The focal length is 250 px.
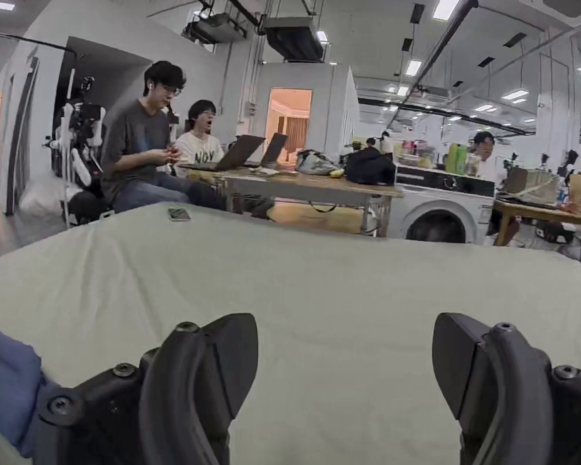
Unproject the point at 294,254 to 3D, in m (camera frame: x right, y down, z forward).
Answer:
(0.010, 0.063, 0.732)

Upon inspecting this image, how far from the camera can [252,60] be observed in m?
5.232

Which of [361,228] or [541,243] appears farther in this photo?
[541,243]

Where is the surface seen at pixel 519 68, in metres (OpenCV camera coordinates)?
(6.230, -4.537, 3.868)

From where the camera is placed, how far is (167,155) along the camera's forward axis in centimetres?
129.0

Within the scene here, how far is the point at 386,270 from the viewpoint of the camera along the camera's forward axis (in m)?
0.654

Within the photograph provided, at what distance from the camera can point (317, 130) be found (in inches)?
229.31

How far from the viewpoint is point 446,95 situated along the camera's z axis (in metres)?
6.142

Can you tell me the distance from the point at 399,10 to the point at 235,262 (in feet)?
24.729

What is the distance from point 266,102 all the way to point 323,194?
5655 millimetres

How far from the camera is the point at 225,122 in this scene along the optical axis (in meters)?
5.604

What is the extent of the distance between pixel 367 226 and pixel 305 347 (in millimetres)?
1027

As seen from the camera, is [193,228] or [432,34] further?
[432,34]

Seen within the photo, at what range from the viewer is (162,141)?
136.1 cm

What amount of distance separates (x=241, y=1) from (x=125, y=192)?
4.163 m

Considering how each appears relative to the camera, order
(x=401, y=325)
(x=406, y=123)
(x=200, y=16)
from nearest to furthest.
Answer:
(x=401, y=325)
(x=200, y=16)
(x=406, y=123)

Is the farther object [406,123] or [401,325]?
[406,123]

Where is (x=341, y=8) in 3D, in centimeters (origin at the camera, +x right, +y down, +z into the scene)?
(105.6, -596.6, 481.6)

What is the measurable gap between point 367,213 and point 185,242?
3.064 feet

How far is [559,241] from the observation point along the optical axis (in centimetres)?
232.5

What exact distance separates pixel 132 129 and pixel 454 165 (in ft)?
5.716

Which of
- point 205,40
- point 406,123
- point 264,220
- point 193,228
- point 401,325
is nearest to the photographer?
point 401,325

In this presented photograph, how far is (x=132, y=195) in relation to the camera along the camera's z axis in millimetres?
1186
